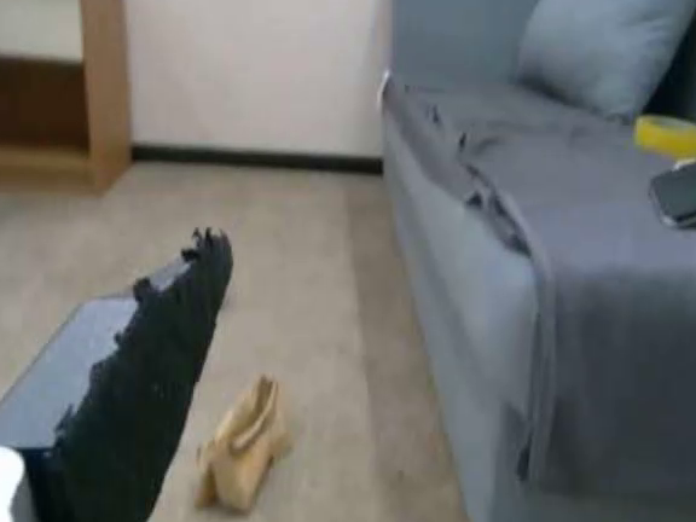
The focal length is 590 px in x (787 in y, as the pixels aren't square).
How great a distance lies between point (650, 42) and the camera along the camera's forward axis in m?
1.166

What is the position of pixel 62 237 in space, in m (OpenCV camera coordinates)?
(-0.650, -0.041, 1.455)

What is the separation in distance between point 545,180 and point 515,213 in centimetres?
14.0

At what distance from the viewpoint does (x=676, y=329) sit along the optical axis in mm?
519

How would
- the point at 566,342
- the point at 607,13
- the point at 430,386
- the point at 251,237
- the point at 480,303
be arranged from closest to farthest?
the point at 566,342 → the point at 480,303 → the point at 430,386 → the point at 607,13 → the point at 251,237

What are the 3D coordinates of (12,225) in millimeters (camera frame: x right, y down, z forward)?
(-784, -64, 1507)

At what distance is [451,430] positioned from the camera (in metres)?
0.818

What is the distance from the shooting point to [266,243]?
1.485 meters

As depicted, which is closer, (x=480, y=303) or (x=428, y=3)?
(x=480, y=303)

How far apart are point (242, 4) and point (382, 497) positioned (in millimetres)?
1466

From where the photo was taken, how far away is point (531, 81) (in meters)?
1.642

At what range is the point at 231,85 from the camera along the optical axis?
77.72 inches

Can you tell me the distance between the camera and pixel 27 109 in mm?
1929

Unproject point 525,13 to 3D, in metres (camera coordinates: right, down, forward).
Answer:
(0.548, -0.573, 1.759)

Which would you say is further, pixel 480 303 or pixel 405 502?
pixel 405 502

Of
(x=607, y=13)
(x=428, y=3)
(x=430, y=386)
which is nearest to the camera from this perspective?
(x=430, y=386)

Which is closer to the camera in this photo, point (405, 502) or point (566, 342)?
point (566, 342)

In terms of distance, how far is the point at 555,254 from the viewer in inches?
21.01

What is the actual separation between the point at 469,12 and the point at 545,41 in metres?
0.323

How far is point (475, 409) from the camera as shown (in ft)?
2.256

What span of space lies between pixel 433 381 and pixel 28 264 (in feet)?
2.914

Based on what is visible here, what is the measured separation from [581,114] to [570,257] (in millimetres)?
785

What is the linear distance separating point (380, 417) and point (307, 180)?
3.668 ft
